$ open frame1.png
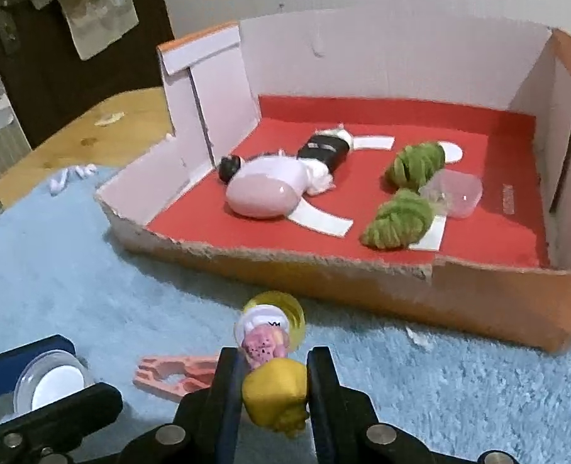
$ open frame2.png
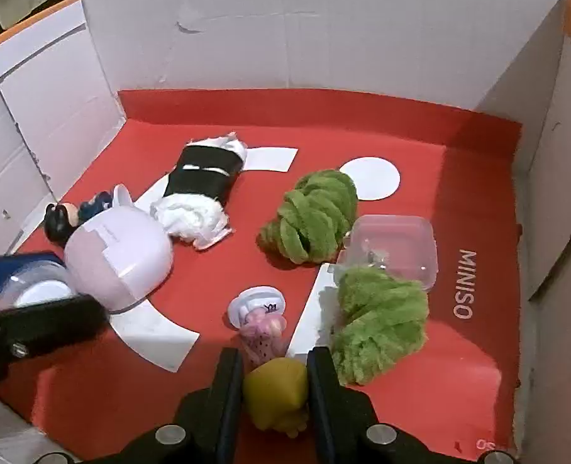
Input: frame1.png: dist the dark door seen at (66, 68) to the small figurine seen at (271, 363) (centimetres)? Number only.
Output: 136.1
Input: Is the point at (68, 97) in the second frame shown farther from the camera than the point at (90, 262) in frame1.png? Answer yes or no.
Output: No
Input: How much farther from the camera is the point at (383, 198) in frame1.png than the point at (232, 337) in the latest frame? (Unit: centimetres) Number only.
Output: 11.0
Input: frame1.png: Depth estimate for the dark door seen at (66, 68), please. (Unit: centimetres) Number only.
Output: 108.5
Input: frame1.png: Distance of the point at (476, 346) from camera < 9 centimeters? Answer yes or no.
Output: No
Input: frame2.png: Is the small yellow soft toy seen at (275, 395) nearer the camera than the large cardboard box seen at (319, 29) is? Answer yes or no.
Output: Yes
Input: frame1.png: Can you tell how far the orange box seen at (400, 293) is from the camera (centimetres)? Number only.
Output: 15.1
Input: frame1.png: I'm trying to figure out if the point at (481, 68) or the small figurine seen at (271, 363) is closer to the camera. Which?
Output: small figurine seen at (271, 363)
